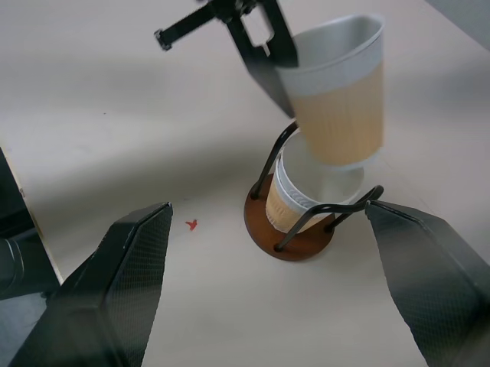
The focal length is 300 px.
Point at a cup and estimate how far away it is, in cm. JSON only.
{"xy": [334, 89], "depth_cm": 17.9}
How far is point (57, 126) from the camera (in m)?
0.346
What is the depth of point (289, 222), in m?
0.286
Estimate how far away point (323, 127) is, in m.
0.201
